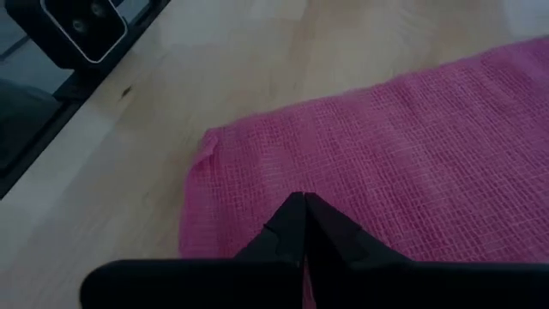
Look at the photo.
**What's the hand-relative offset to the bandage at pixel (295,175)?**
Left: 0.2 cm, up: 0.2 cm and forward: 2.0 cm.

